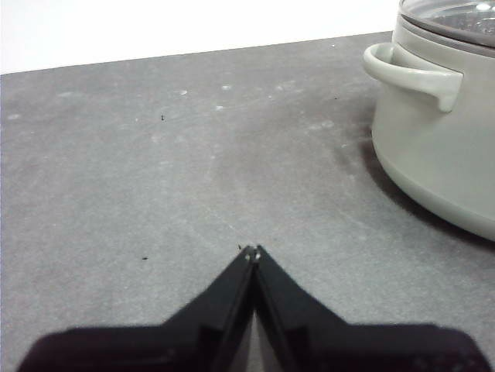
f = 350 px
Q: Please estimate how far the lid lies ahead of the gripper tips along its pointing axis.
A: 24.5 cm
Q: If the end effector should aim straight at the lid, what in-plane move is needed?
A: 19.9 cm to the right, then 10.1 cm up
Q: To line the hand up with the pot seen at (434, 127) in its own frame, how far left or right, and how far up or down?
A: 11.7 cm to the right, then 2.7 cm up
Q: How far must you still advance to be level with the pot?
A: 11.3 cm
